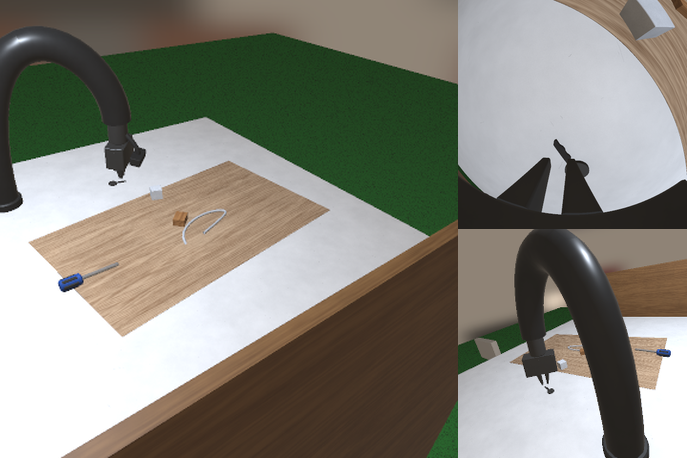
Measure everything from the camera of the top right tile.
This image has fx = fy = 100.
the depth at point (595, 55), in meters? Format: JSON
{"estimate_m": 0.067}
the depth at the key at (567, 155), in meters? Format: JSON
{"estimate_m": 0.086}
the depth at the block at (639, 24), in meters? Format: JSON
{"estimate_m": 0.043}
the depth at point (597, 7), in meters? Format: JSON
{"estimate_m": 0.053}
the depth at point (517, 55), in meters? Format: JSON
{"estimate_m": 0.068}
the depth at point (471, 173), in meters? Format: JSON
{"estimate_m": 0.123}
